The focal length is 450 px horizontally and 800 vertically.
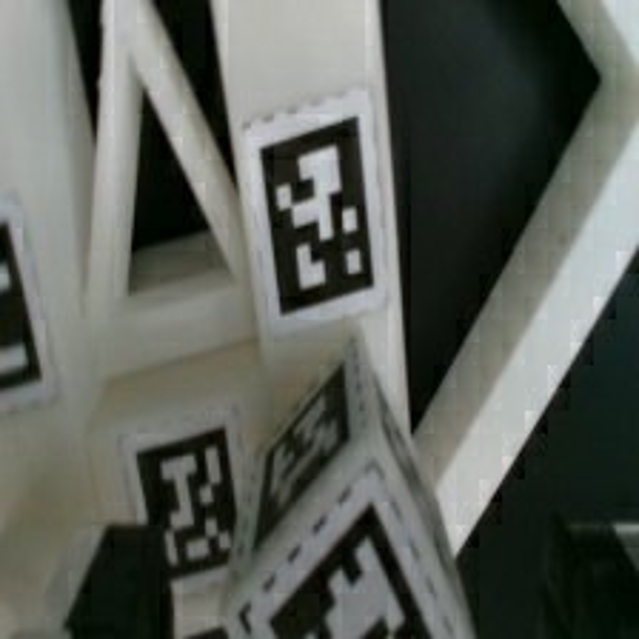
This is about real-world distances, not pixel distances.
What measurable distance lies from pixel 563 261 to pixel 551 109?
0.04 meters

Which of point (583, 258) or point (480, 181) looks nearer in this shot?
point (583, 258)

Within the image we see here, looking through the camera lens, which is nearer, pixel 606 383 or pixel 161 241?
pixel 161 241

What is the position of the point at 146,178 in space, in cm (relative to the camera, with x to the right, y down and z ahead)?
(-7.2, -3.1, 18.4)

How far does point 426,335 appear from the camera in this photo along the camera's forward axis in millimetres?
203

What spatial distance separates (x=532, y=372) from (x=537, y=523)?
7.6 centimetres

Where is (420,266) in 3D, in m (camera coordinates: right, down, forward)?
(0.042, -0.012, 0.196)

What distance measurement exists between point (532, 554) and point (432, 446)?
7.6 centimetres

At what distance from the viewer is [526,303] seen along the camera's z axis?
17.5 centimetres

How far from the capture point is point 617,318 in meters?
0.21

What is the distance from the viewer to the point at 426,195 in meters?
0.19

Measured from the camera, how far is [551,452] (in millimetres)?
219

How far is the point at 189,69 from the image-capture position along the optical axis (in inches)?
6.90

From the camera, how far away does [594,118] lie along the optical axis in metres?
0.17

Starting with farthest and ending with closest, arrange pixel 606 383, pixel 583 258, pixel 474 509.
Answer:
pixel 606 383
pixel 474 509
pixel 583 258

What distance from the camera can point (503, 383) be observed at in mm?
175

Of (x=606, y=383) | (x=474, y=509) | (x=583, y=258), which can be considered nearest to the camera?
(x=583, y=258)

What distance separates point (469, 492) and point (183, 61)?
0.488ft

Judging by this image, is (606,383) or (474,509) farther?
(606,383)

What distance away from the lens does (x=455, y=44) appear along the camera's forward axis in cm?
17.8

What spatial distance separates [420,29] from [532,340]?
0.08m

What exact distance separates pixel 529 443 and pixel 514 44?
4.13 inches

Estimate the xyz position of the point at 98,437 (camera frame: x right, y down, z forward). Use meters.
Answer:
(-0.055, 0.017, 0.110)
